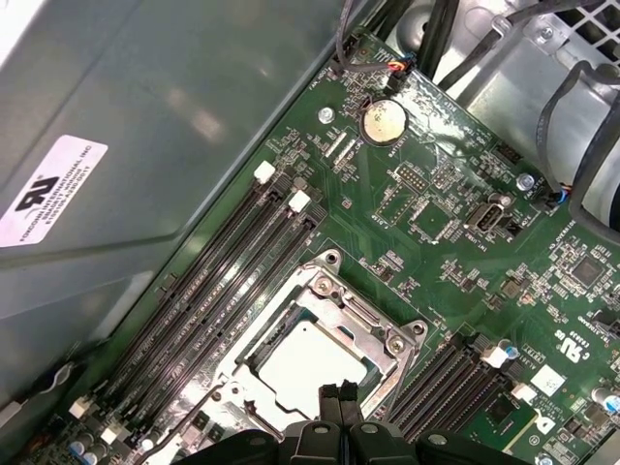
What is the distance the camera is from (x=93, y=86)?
2.87 inches

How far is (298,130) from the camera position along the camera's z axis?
0.187m

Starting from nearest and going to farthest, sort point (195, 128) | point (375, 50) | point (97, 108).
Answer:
1. point (97, 108)
2. point (195, 128)
3. point (375, 50)

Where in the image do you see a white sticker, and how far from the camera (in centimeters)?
[48,189], 8.3 centimeters

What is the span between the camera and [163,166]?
0.123 metres

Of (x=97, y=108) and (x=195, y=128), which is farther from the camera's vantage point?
(x=195, y=128)

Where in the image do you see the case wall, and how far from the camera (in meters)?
[193, 107], 0.113 meters

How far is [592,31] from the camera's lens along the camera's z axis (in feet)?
0.577

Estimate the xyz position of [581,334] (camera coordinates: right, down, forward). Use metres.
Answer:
(0.134, 0.048, 0.187)

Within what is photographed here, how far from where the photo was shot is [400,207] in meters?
0.187

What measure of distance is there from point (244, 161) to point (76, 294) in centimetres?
9.4

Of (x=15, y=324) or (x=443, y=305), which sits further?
(x=443, y=305)

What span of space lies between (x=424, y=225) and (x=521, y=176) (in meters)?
0.051

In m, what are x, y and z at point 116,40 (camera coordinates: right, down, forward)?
(-0.035, -0.036, 0.070)

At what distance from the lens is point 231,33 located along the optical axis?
10.2cm

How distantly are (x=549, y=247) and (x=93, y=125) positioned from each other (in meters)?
0.195

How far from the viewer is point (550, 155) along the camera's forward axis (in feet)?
0.634

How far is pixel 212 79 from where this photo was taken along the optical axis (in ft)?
0.365

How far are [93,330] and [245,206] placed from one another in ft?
0.328
